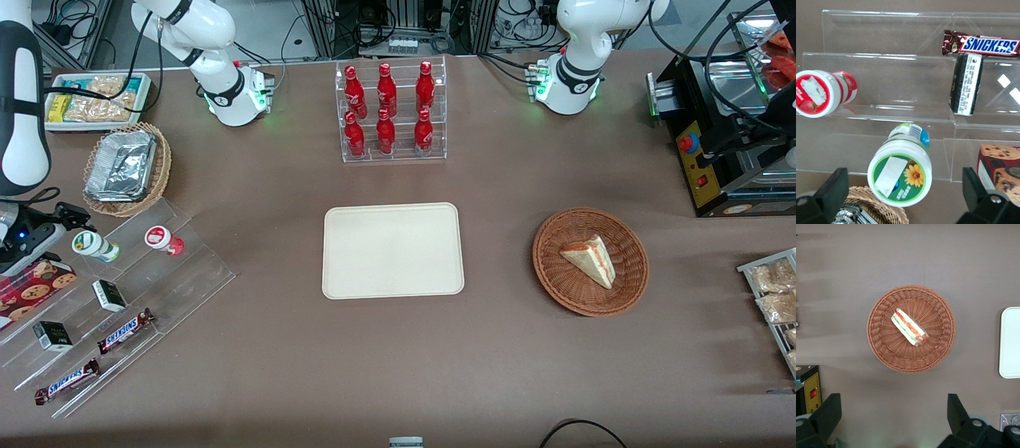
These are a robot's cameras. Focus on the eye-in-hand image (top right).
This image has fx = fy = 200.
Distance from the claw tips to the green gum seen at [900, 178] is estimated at 11 mm.
